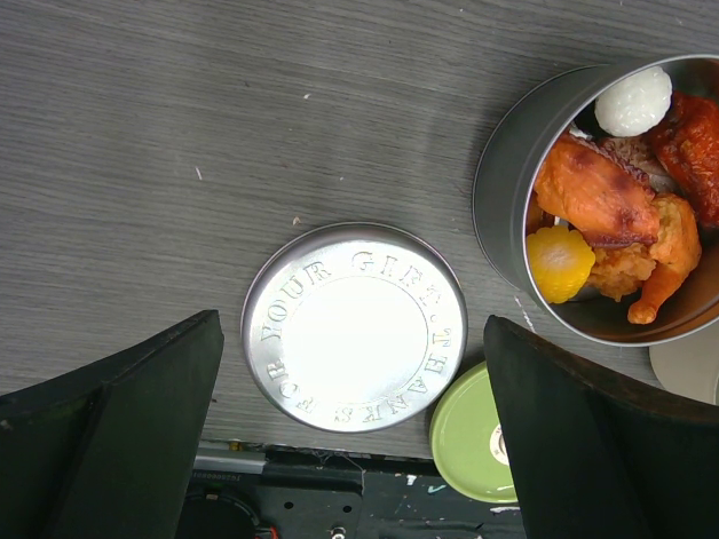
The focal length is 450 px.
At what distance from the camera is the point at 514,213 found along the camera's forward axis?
20.1 centimetres

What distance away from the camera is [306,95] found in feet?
0.746

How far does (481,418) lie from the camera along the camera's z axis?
0.948ft

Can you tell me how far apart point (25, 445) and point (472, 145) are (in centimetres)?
23.2

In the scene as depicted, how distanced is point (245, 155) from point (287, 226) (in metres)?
0.044

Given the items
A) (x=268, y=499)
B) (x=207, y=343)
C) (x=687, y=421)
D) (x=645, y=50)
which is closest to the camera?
(x=687, y=421)

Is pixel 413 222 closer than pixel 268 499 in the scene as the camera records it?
Yes

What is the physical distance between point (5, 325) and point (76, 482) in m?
0.237

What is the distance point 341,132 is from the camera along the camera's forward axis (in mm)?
235

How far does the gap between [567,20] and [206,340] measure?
23.4cm

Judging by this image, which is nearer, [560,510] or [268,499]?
[560,510]

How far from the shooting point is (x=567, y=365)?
0.098 m

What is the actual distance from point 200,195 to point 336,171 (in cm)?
7.3

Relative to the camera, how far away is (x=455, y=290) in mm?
258

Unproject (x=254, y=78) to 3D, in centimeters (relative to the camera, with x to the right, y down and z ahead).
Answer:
(-5.2, -9.6, 22.3)

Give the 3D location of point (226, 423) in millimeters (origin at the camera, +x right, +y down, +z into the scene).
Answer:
(-85, 99, 285)

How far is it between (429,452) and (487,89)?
0.234 m

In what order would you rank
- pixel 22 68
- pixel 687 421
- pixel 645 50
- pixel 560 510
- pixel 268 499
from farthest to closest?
pixel 268 499 → pixel 645 50 → pixel 22 68 → pixel 560 510 → pixel 687 421

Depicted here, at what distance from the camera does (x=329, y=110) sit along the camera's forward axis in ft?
0.758

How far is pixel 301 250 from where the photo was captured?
0.242 metres

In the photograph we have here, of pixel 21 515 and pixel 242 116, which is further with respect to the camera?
pixel 242 116

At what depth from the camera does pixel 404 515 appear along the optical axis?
0.323 meters

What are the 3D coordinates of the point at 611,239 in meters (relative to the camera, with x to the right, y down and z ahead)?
(0.124, -0.015, 0.219)
